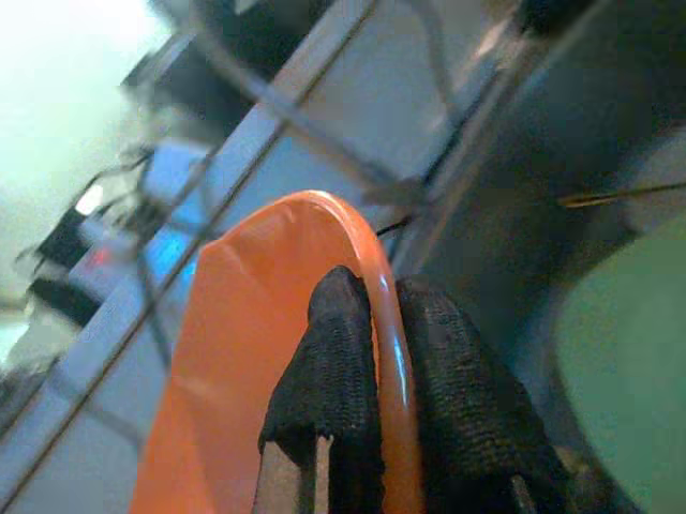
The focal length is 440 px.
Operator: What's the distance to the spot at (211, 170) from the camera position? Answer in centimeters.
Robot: Roughly 47.3 centimeters.
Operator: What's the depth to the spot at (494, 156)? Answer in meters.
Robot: Roughly 0.475 meters.
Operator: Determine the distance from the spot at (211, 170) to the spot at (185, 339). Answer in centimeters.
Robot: Roughly 29.5 centimeters.
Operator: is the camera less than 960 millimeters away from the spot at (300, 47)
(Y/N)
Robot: Y.
